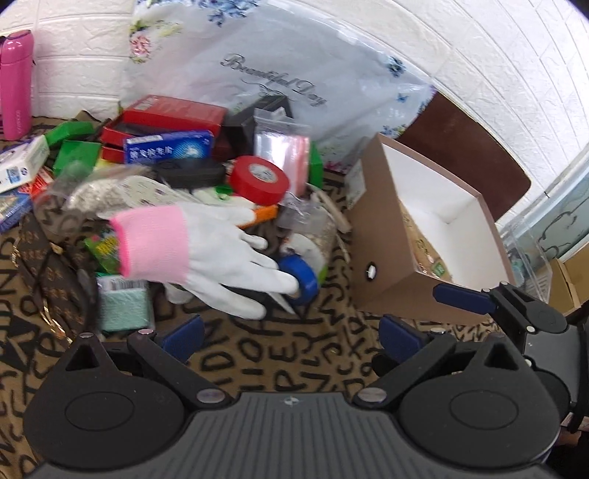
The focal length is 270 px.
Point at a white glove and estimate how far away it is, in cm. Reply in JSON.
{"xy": [189, 245], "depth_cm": 19.9}
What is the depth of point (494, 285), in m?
0.413
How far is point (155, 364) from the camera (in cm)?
6.9
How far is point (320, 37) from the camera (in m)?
0.294
